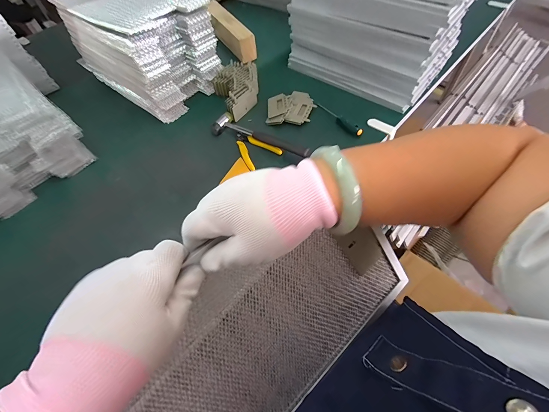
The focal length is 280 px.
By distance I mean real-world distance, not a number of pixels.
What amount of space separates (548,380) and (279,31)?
3.860ft

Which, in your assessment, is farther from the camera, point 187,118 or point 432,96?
point 432,96

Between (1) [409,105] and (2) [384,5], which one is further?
(1) [409,105]

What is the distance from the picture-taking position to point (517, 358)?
0.570ft

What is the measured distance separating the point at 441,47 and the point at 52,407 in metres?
0.796

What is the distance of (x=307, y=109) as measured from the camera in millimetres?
646

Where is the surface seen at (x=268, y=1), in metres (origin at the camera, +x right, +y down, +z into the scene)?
(-0.021, -0.730, 0.990)

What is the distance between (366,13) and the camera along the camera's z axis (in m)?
0.569

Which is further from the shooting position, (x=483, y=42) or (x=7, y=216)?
(x=483, y=42)

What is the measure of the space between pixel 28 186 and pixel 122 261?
20.07 inches

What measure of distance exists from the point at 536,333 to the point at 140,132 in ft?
2.662

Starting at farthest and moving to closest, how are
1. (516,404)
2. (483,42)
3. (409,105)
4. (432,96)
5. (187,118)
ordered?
1. (432,96)
2. (483,42)
3. (187,118)
4. (409,105)
5. (516,404)

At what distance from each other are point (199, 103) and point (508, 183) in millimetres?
683

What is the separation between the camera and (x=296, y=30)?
68.0 centimetres

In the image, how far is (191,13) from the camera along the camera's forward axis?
0.586 metres

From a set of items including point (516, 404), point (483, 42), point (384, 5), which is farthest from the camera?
point (483, 42)

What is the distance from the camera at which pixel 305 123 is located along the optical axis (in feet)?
2.071

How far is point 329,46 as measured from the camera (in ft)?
2.155

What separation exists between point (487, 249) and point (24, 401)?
333 millimetres

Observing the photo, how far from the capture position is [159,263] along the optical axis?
0.683ft

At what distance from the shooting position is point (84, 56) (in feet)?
2.406

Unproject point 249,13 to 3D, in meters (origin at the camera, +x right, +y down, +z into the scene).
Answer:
(-0.095, -0.718, 1.037)

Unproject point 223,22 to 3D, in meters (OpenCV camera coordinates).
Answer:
(-0.148, -0.532, 0.803)
